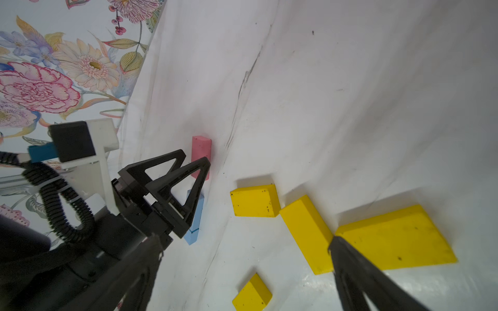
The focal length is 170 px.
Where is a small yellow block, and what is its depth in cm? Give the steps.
Position in the image: (255, 201)
Endpoints: (253, 186), (257, 216)
Apparent size = √((257 - 253)² + (216 - 186)²) = 30 px
Physical size ≈ 3.3 cm
Distance from the camera = focal length × physical size / apparent size = 170 × 3.3 / 30 = 18.7 cm
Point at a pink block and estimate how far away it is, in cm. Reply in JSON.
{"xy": [201, 143], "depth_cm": 26.0}
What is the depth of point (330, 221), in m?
0.162
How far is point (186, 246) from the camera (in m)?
0.340
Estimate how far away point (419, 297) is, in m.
0.128
